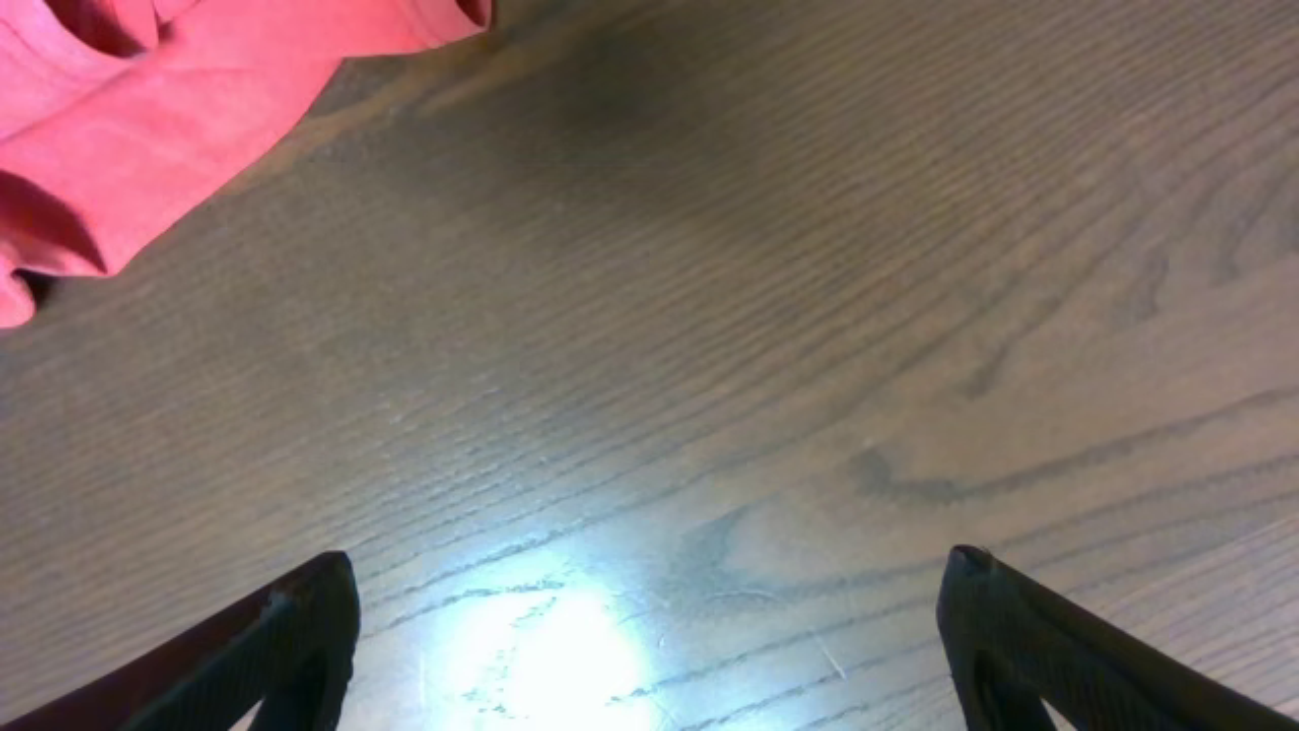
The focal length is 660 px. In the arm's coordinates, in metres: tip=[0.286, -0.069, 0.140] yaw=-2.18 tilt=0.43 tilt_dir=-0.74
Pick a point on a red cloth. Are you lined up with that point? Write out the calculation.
Red cloth: at (155, 88)
Spot straight below the gripper: (620, 455)
Gap right in the image ~ -0.166 m
Gap up in the image ~ 0.131 m
Image right, in the arm's axes = (cos(yaw), sin(yaw)) = (cos(-2.18), sin(-2.18)) = (-0.572, -0.820)
Image up, in the arm's axes = (-sin(yaw), cos(yaw)) = (0.820, -0.572)
Move = gap right * image right + gap up * image up = -0.166 * (-0.572, -0.820) + 0.131 * (0.820, -0.572) = (0.202, 0.061) m
Goal = tip + move = (0.286, -0.069) + (0.202, 0.061) = (0.488, -0.008) m
Length of the move = sqrt(0.202**2 + 0.061**2) = 0.211 m
Lined up (within 0.02 m)? 0.211 >= 0.02, so no
